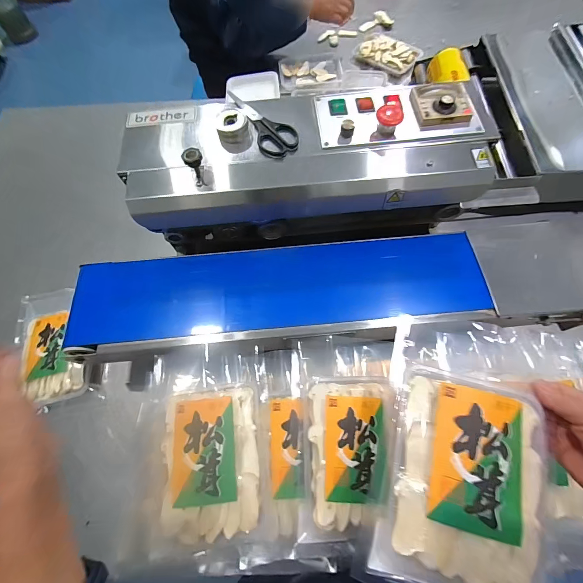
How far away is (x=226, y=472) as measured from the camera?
1.176 ft

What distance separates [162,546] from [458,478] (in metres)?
0.345

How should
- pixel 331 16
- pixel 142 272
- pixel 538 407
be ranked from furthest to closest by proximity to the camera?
pixel 331 16
pixel 142 272
pixel 538 407

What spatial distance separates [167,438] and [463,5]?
192.7 centimetres

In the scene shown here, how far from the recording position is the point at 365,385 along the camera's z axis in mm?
409

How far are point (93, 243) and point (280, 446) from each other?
70.6 centimetres

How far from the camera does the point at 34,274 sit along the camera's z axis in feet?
2.245

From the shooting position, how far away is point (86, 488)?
48.8cm

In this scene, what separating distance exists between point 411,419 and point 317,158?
0.355m

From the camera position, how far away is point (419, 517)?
26.1 cm

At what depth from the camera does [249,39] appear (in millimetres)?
819

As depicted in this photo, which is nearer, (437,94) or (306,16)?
(437,94)

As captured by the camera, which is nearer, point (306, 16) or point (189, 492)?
point (189, 492)

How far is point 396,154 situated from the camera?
0.411 m

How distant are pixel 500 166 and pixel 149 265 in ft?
2.441

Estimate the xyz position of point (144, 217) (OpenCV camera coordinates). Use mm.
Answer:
(-211, -106, 417)

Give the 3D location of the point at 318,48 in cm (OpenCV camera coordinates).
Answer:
(8.6, -76.7, 92.2)

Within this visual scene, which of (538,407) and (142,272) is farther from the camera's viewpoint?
(142,272)

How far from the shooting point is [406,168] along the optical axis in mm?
408

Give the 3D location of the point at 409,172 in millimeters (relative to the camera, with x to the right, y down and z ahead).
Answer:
(166, -166, 408)

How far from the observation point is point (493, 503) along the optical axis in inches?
10.14

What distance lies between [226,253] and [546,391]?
500 millimetres

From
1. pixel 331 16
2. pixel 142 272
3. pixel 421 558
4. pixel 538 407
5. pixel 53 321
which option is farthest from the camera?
pixel 331 16
